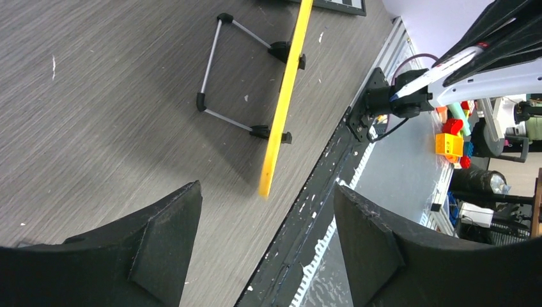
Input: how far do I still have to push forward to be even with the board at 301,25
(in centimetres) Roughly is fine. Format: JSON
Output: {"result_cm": 10}
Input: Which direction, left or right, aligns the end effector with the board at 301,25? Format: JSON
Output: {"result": "right"}
